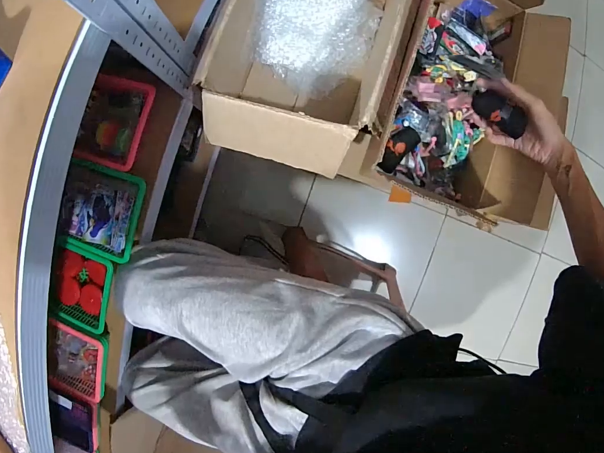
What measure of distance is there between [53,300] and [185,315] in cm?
29.4

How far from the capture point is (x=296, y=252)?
859mm

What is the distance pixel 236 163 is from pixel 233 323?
60.2 centimetres

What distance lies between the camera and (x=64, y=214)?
48.7 centimetres

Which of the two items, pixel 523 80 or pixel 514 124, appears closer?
pixel 514 124

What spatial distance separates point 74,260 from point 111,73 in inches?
11.76

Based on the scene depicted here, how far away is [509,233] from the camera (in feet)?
3.363

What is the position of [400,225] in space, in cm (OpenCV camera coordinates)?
(44.3, -0.5, 158.4)

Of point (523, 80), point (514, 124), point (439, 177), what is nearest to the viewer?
point (514, 124)

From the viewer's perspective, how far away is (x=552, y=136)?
0.391 meters

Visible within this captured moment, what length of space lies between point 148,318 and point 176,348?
178mm

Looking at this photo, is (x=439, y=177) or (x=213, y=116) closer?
(x=213, y=116)

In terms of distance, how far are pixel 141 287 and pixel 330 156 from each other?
0.315m

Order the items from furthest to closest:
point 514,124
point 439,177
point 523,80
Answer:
point 439,177, point 523,80, point 514,124

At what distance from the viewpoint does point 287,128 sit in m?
0.447

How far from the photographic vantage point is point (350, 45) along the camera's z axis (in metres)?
0.590

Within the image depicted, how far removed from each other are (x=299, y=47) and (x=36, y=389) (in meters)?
0.613

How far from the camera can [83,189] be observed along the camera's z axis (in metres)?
0.486

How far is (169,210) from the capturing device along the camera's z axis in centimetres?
80.3

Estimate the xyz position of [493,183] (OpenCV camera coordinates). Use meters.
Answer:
(0.297, -0.068, 0.502)

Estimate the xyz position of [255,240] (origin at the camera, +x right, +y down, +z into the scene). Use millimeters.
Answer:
(-122, 37, 945)

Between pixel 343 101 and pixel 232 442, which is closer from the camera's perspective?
pixel 232 442

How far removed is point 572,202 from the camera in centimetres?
36.2
